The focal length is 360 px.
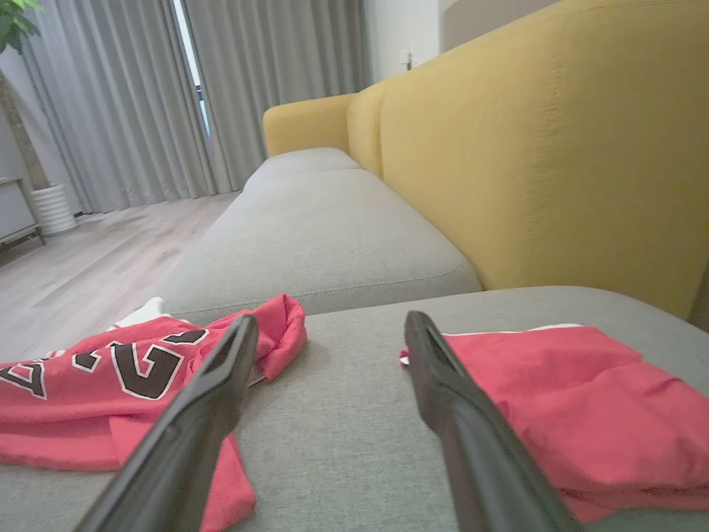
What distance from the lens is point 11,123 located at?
251.2cm

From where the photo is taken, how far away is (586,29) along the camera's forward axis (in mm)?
450

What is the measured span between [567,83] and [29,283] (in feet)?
7.684

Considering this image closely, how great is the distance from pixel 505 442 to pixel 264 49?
12.019 feet

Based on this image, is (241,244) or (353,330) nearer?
(353,330)

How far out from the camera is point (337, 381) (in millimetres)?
289

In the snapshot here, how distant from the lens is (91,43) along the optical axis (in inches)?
116.57

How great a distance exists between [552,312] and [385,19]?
104.82 inches

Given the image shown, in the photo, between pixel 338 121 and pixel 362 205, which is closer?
pixel 362 205

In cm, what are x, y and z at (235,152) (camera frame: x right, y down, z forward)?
(-109.9, -104.7, 338.6)

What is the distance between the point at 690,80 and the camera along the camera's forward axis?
0.453 metres

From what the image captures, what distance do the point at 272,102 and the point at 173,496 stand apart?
3614 millimetres

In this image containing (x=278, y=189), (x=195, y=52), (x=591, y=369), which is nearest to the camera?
(x=591, y=369)

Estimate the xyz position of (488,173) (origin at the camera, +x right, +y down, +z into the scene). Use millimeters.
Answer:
(206, -142, 592)

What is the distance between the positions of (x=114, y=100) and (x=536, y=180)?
3.720m

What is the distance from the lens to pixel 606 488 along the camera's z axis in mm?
159

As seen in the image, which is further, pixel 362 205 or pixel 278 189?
pixel 278 189

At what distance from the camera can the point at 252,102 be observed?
3.262 meters

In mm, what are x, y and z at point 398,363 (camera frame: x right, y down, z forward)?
(37, 83, 308)

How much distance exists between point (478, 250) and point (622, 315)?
276mm

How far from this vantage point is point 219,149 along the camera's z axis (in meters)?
3.356

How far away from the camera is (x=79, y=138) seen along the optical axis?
3.162 metres

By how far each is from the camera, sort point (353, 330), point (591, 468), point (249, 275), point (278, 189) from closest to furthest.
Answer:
point (591, 468) → point (353, 330) → point (249, 275) → point (278, 189)
